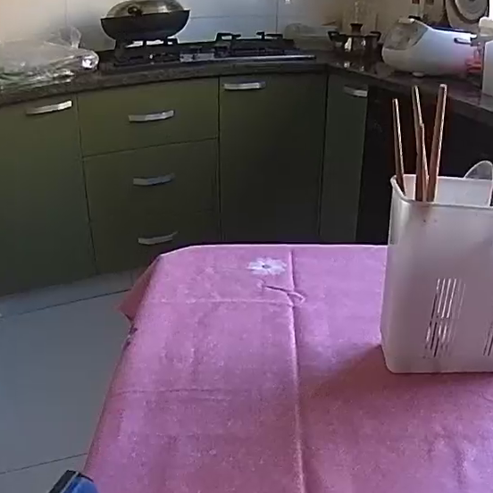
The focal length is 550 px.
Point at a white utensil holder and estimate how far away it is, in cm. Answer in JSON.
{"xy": [471, 275], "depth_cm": 41.2}
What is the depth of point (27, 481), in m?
1.174
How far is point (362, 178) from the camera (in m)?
1.769
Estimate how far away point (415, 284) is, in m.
0.416
